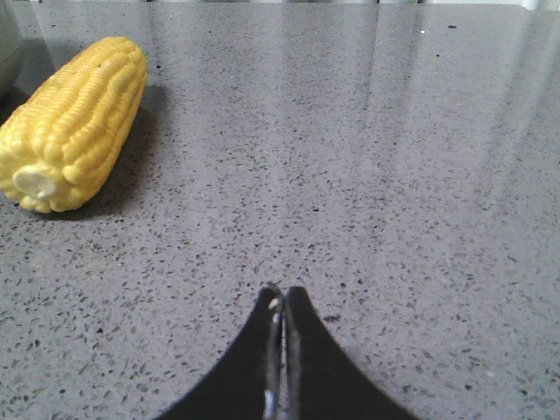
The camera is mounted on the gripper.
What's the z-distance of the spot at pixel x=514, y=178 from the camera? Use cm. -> 23.9 cm.
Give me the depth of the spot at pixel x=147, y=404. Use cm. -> 13.6 cm.
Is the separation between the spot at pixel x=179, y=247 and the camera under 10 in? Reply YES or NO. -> YES.
